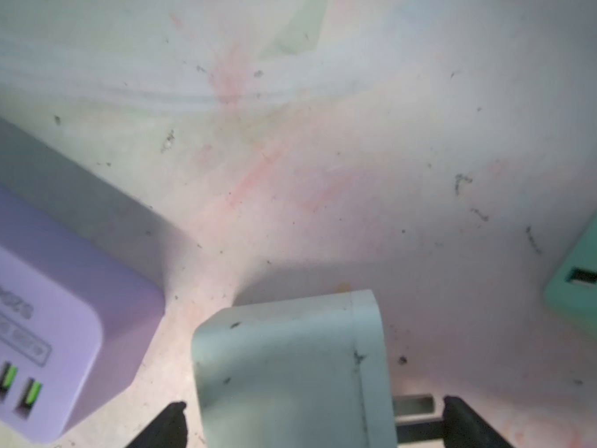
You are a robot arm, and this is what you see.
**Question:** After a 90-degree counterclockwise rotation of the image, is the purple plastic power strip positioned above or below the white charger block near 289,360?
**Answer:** below

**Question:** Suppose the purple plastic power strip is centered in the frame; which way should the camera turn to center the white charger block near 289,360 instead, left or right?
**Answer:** right

